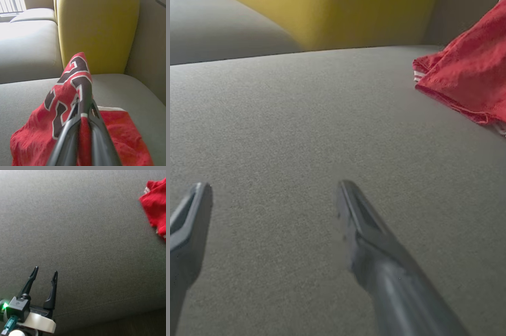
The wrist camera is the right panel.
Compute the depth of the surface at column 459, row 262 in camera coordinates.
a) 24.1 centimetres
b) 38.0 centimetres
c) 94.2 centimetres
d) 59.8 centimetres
a
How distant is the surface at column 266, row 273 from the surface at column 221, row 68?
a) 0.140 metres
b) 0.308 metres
b
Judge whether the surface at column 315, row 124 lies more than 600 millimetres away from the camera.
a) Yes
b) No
b
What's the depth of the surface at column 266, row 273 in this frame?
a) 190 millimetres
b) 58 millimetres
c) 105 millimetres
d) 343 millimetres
a
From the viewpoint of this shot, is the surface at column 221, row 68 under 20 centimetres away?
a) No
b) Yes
a
